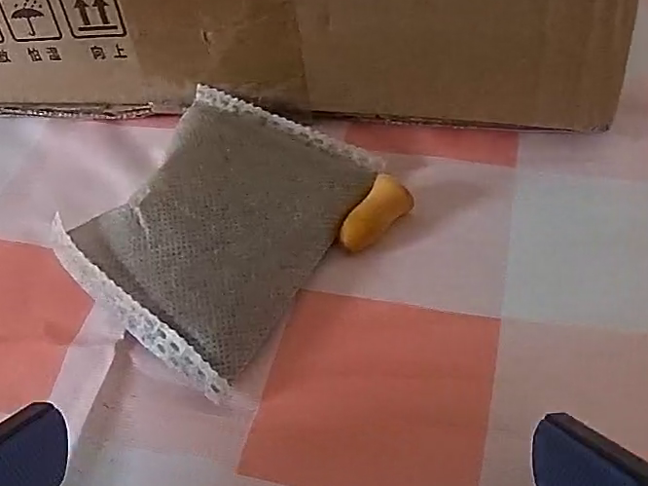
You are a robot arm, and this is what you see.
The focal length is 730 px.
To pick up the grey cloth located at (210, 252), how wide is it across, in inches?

1.9 inches

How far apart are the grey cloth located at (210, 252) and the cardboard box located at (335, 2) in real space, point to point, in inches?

3.0 inches

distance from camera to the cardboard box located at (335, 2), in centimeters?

19.3 centimeters

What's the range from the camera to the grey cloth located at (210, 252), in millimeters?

184 millimeters

